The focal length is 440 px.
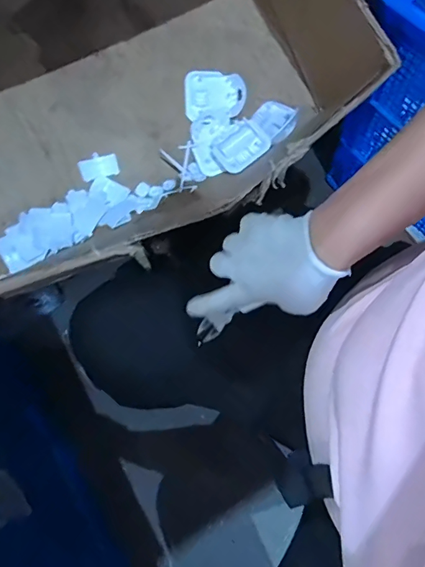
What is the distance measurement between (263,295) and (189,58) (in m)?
0.531

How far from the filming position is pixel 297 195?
99.0 cm

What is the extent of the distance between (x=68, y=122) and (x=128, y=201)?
0.548 feet

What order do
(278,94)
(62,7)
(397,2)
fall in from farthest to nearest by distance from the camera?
(278,94)
(62,7)
(397,2)

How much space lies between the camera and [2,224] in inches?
28.23

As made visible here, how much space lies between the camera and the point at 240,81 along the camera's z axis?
29.26 inches

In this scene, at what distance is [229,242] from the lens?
44.4 centimetres

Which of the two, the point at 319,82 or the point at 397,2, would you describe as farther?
the point at 319,82

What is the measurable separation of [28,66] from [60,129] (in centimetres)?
10.9

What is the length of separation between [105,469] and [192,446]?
168 mm

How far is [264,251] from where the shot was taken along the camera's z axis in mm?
411

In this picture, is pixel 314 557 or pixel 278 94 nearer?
pixel 314 557

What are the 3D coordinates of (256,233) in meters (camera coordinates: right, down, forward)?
(0.043, -0.049, 0.417)

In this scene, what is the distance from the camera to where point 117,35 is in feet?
2.314

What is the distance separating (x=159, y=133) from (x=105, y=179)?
125 millimetres

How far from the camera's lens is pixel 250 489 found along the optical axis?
850 mm

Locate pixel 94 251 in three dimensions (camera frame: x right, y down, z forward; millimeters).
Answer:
(-145, -41, 544)

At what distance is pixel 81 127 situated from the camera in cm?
73.5

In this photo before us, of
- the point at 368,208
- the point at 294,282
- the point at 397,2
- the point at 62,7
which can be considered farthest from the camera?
the point at 62,7

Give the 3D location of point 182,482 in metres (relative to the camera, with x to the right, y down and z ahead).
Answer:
(-0.055, 0.376, 0.879)

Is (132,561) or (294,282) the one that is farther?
(132,561)

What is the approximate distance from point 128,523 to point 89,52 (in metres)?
0.830

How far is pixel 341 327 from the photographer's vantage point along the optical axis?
41.8 centimetres
